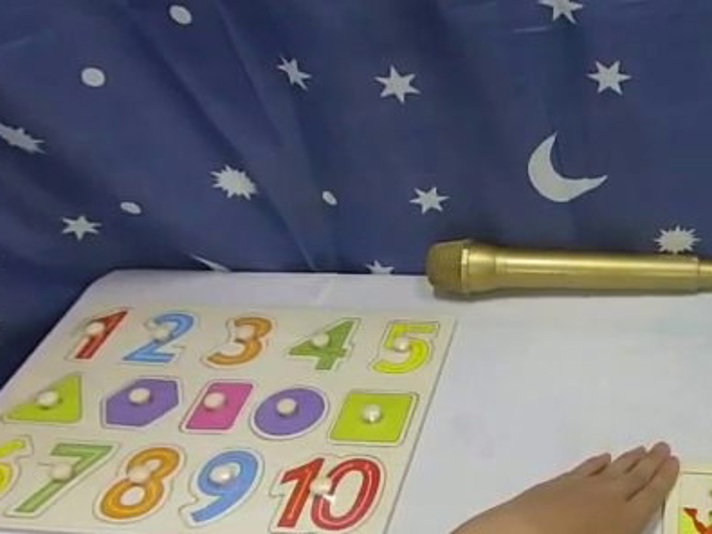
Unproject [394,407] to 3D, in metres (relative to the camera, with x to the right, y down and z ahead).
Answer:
(0.027, 0.107, 0.604)

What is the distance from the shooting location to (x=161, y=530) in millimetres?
566

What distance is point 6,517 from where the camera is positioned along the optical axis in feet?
1.98

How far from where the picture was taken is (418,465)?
56.3 centimetres

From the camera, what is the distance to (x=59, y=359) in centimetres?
71.6

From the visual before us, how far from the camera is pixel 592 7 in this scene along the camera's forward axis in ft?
1.73

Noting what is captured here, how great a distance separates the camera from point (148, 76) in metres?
0.67

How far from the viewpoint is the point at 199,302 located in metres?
0.75

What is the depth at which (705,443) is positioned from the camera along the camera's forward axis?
1.704 feet

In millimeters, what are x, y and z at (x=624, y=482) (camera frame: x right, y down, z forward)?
(156, 142, 485)

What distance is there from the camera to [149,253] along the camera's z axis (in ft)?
2.64
